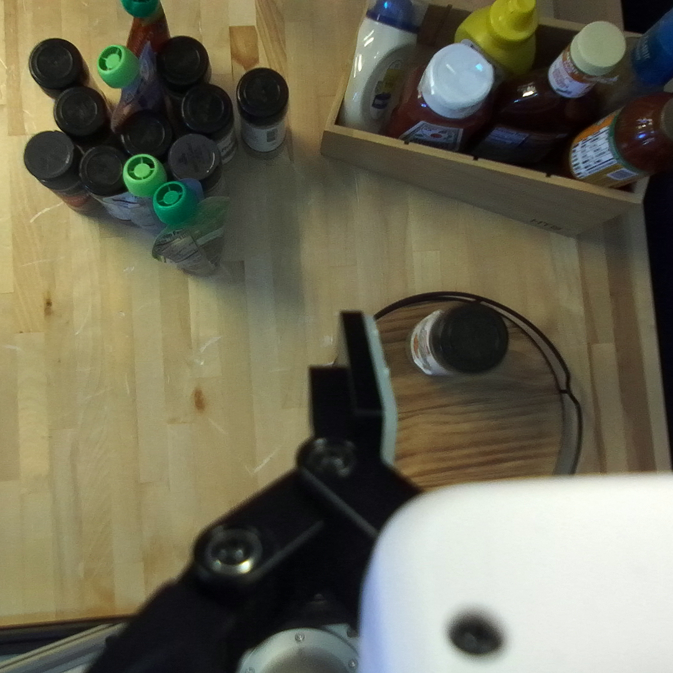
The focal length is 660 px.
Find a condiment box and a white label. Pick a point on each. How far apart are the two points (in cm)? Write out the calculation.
Condiment box: at (560, 204), depth ~ 58.9 cm
White label: at (439, 136), depth ~ 57.5 cm
Difference in the image plane ~ 12.5 cm
Depth difference = 58.9 - 57.5 = 1.4 cm
Total distance = sqrt(difference in the image plane**2 + depth difference**2) = sqrt(12.5**2 + 1.4**2) = 12.6 cm
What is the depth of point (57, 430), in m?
0.63
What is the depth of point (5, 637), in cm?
60.2
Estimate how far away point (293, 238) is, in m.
0.65
